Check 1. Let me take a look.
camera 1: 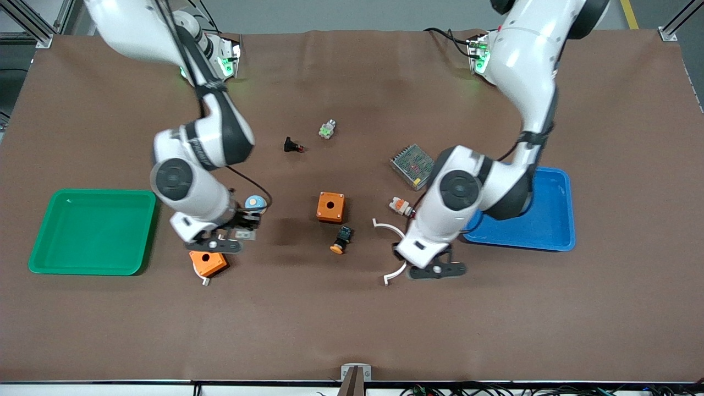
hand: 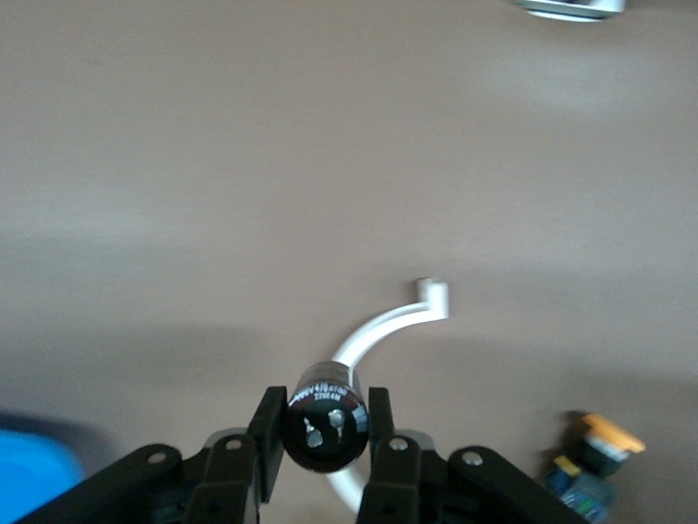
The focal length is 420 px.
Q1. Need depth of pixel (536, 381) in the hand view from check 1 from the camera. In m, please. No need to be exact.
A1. 0.32 m

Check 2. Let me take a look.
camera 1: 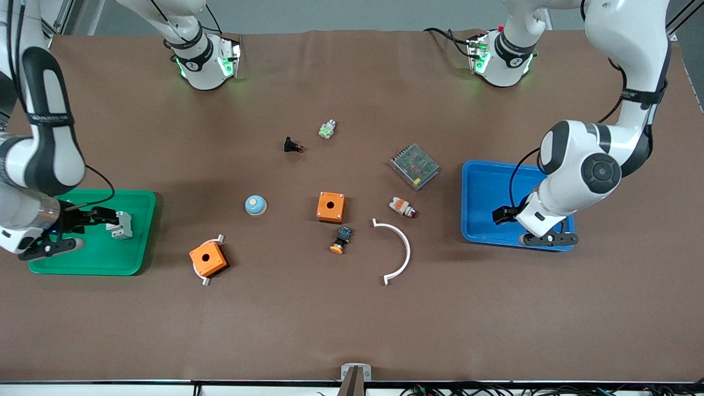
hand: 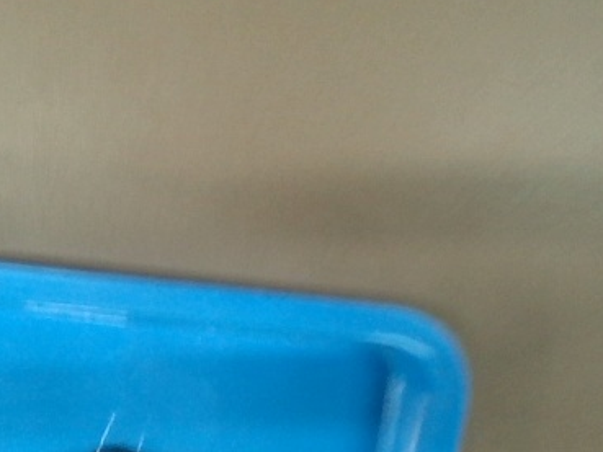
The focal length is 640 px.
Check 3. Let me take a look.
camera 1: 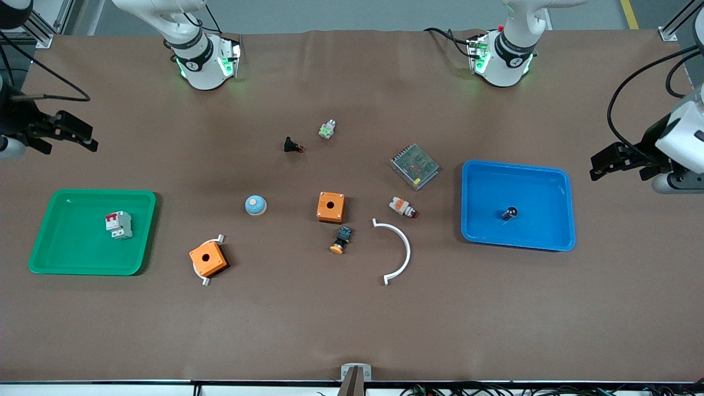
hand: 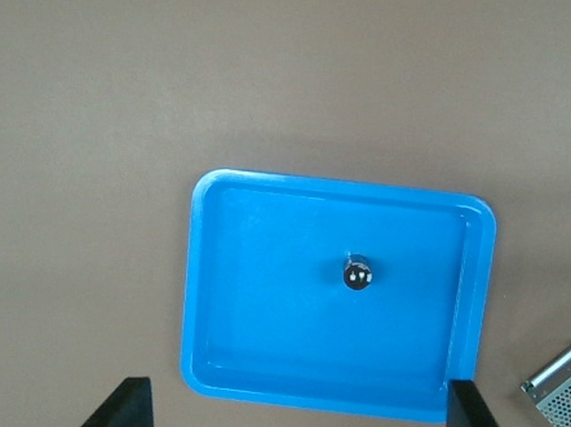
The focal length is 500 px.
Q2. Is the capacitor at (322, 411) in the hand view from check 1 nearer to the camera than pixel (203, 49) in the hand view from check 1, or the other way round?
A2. the capacitor at (322, 411) in the hand view from check 1

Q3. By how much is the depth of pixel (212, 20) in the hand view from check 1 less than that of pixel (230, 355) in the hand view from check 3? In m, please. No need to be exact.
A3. 0.31 m

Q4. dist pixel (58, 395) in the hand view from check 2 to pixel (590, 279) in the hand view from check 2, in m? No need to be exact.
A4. 0.25 m

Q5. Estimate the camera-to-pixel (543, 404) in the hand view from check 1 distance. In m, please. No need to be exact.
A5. 0.32 m

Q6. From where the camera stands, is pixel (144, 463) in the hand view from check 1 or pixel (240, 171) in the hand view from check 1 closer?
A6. pixel (144, 463) in the hand view from check 1

